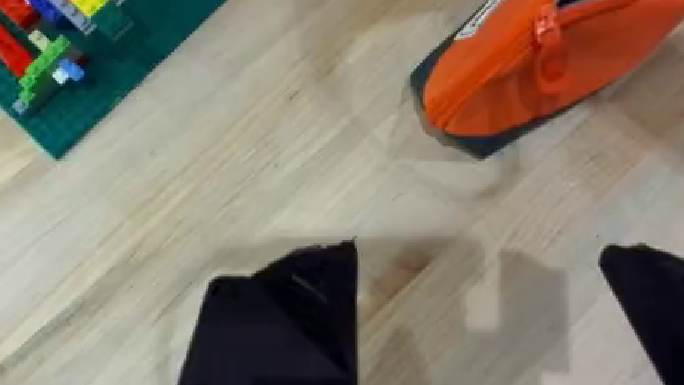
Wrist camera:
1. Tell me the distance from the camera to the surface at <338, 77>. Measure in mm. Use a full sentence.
Measured from the camera, the surface at <338, 77> is 375 mm away.
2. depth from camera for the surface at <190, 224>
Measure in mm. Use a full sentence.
The range from the camera to the surface at <190, 224> is 358 mm.
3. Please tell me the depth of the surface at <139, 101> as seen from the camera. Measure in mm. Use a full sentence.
From the lens, the surface at <139, 101> is about 374 mm away.
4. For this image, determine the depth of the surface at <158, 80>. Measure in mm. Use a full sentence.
From the look of it, the surface at <158, 80> is 377 mm from the camera.
